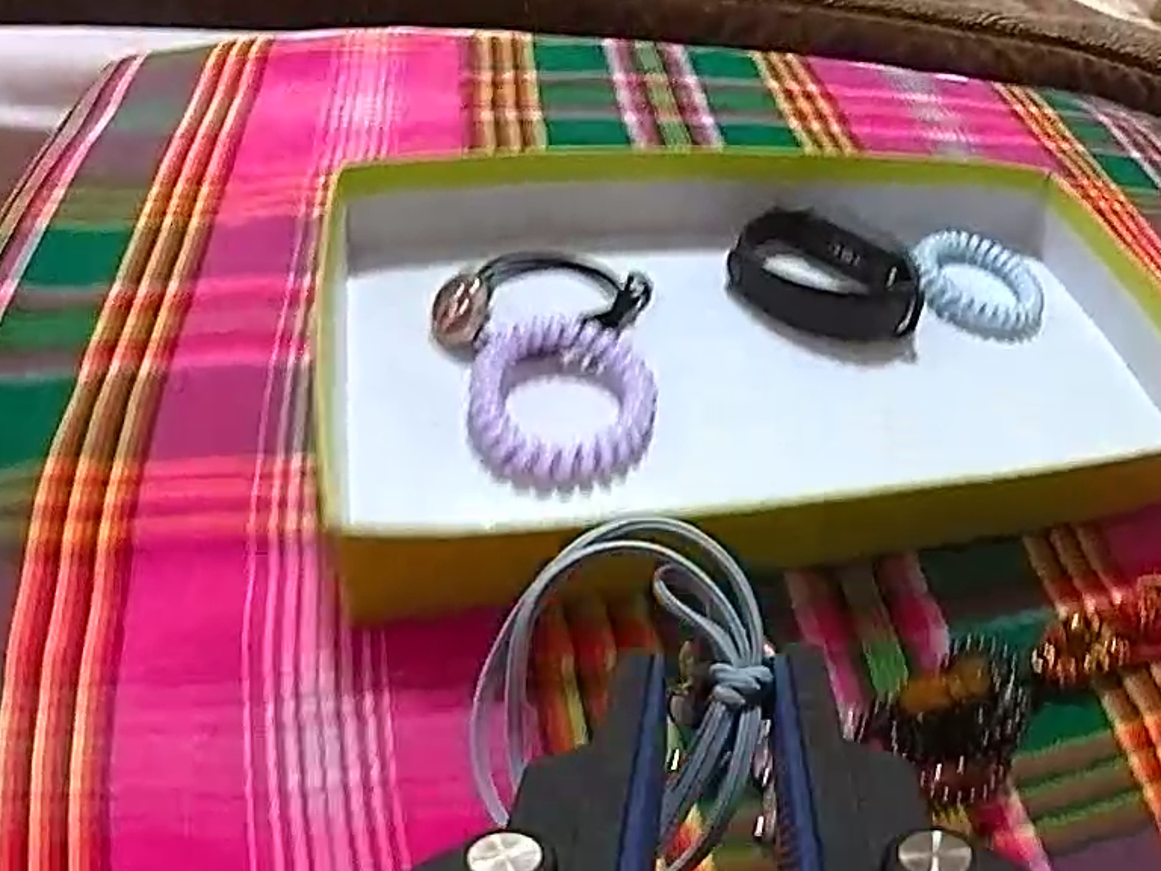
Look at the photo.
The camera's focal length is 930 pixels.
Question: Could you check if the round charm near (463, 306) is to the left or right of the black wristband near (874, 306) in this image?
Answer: left

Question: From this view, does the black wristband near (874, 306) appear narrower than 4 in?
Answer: Yep

